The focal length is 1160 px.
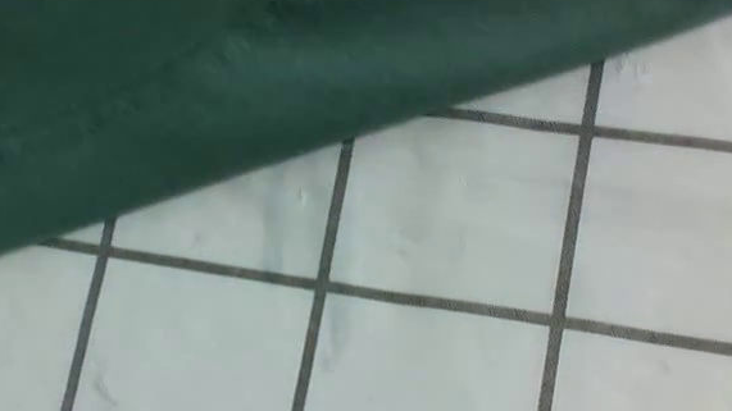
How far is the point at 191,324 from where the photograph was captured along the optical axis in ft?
0.80

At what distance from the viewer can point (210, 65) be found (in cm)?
25.2

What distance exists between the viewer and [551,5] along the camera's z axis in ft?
0.81

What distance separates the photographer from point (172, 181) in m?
0.25

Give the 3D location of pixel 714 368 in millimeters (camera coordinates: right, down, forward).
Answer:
(68, 32, 230)

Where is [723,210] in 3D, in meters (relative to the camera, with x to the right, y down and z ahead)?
(0.071, 0.001, 0.238)

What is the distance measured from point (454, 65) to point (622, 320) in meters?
0.06

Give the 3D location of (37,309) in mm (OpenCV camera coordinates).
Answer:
(-71, 22, 249)

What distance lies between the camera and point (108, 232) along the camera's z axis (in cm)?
25.1

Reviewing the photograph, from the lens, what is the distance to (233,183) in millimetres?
251

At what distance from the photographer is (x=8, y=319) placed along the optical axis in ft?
0.82

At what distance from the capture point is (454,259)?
241mm

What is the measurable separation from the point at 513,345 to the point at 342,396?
0.04 metres

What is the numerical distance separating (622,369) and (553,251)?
27mm

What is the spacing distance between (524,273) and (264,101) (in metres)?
0.07

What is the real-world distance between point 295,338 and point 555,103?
0.07 m

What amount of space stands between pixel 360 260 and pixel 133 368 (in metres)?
0.05

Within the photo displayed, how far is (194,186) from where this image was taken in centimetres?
25.1
